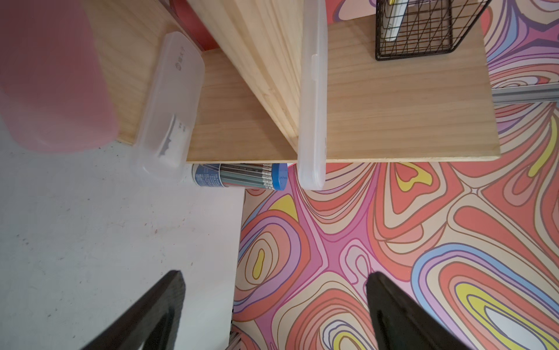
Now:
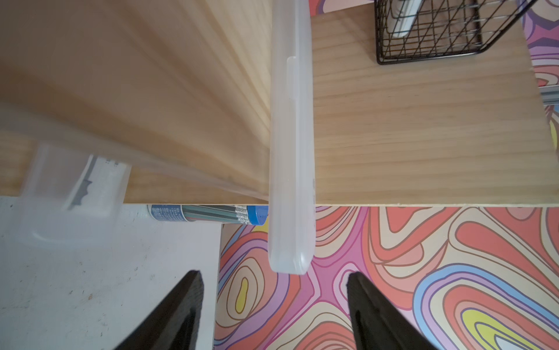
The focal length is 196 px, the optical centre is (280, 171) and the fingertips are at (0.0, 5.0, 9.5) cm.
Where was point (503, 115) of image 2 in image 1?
[462, 97]
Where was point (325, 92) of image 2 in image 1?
[337, 80]
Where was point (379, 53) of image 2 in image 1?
[377, 52]
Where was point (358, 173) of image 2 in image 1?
[357, 137]
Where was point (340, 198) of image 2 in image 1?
[343, 155]
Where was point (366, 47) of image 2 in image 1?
[368, 47]
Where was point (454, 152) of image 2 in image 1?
[425, 123]
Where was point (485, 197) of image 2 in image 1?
[444, 153]
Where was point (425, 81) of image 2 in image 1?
[409, 72]
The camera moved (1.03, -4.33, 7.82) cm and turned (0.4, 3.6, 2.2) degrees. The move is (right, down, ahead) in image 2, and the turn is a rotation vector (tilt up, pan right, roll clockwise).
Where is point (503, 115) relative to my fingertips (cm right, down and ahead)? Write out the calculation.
Same point in image 1: (462, 97)
Lens distortion: small
Without the rotation = (462, 97) rotated by (-0.4, -3.6, -2.2) degrees = (437, 96)
Parallax in x = 437 - 503 = -66 px
Pixels from centre = 437 - 280 = 157 px
Depth = (focal length * move right - pixels from centre * move ahead) / parallax = (196 * 1.03 - 157 * 7.82) / (-66) = (201.88 - 1227.74) / (-66) = -1025.86 / (-66) = 15.5 cm
Right of the camera: about 17.8 cm
Down from the camera: about -4.2 cm
Offset = (right, down, depth) - fingertips = (17.8, -4.2, 15.5) - (0.0, 5.0, 9.5) = (17.8, -9.2, 6.0) cm
Between the fingers? no
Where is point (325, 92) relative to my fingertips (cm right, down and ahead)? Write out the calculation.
Same point in image 1: (337, 80)
Lens distortion: small, but non-square pixels can throw off triangulation
Estimated depth: about 19.8 cm
Right of the camera: about 4.6 cm
Down from the camera: about -7.5 cm
Offset = (right, down, depth) - fingertips = (4.6, -7.5, 19.8) - (0.0, 5.0, 9.5) = (4.6, -12.5, 10.3) cm
Between the fingers? no
